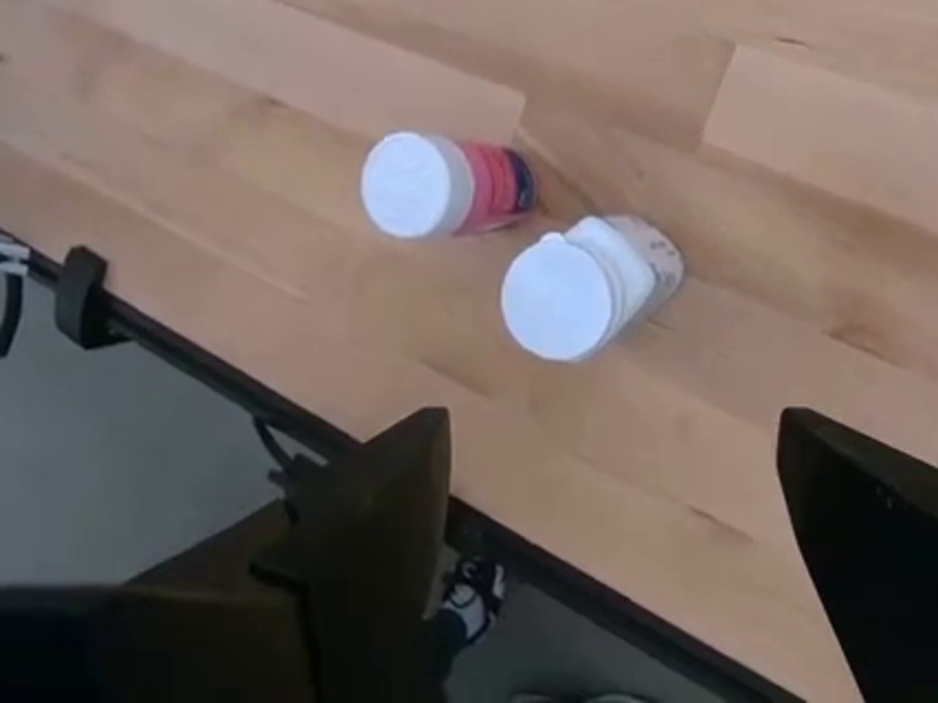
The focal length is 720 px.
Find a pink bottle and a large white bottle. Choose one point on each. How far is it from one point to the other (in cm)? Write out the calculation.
Pink bottle: at (438, 181), depth ≈ 25.1 cm
Large white bottle: at (583, 288), depth ≈ 22.9 cm
Gap in the image plane ≈ 6.3 cm
Depth gap = 25.1 − 22.9 = 2.2 cm
Straight-line distance = √(gap in the image plane² + depth gap²) = √(6.3² + 2.2²) = 6.7 cm
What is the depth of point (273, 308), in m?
0.389
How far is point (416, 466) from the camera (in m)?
0.086
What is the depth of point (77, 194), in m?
0.436
